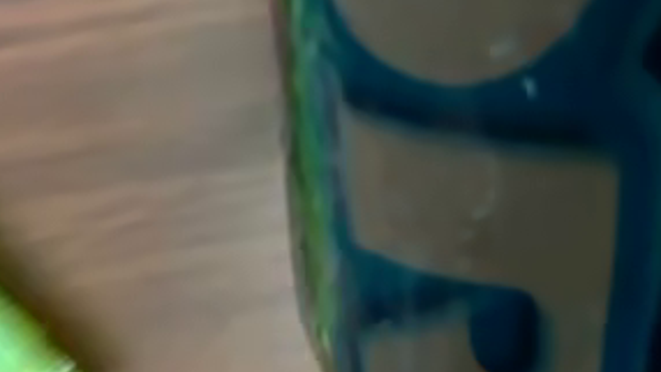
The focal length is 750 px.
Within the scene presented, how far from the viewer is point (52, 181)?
0.195m

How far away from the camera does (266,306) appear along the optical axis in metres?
0.213

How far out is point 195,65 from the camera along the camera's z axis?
0.178 metres

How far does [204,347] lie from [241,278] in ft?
0.086

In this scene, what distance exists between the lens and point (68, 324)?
218mm

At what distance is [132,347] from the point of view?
0.727 feet

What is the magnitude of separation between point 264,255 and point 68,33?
7.1 centimetres

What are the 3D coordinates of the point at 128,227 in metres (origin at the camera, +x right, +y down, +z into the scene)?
(-0.049, 0.010, 0.201)

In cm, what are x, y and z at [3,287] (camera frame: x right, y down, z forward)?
(-8.1, 2.5, 21.2)

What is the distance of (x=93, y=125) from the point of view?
18.7cm

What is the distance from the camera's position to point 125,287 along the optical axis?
0.211 meters

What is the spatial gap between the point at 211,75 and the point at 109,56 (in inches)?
0.86

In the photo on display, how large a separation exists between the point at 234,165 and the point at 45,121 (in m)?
0.043

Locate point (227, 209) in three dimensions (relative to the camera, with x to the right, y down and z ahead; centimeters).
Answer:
(-2.4, 0.6, 19.8)

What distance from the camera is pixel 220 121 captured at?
0.607 ft

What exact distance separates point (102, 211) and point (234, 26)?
0.195 feet

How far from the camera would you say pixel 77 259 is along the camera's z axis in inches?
8.14
